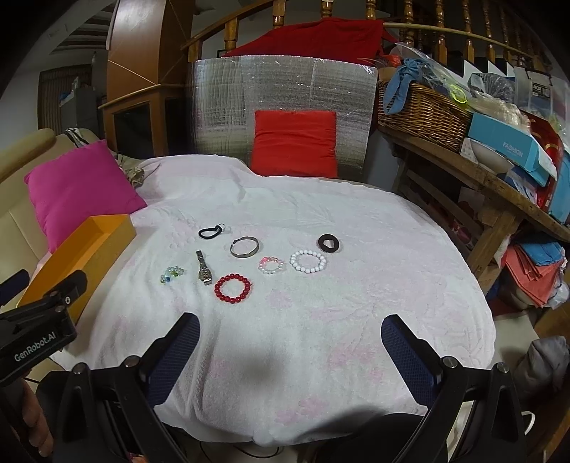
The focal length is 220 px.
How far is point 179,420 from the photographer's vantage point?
0.617 ft

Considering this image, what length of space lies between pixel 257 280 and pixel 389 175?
1.162m

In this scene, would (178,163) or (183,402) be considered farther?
(178,163)

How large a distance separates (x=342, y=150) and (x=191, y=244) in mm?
971

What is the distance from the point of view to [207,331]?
0.297 meters

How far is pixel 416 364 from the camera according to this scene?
68 mm

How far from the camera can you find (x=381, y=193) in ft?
2.519

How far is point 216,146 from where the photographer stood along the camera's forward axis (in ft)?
3.635

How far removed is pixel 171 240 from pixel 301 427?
458 millimetres

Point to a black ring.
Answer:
(328, 243)

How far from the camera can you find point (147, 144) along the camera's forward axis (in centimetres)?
87.9

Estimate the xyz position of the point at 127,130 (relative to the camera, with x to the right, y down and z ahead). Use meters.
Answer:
(-0.864, -0.642, 0.814)

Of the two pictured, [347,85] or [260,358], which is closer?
[260,358]

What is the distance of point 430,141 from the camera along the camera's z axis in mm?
630

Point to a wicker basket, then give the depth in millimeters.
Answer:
[423, 114], 577 millimeters

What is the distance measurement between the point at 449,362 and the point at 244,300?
319 millimetres

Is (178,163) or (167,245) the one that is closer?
(167,245)

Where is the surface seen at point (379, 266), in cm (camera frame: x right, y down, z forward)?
(19.2, 3.7, 42.8)

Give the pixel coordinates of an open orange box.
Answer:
(76,255)

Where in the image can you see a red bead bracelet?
[232,287]

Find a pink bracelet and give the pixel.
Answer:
(271, 264)

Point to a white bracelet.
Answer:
(307, 260)

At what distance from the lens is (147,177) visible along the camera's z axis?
0.689 metres
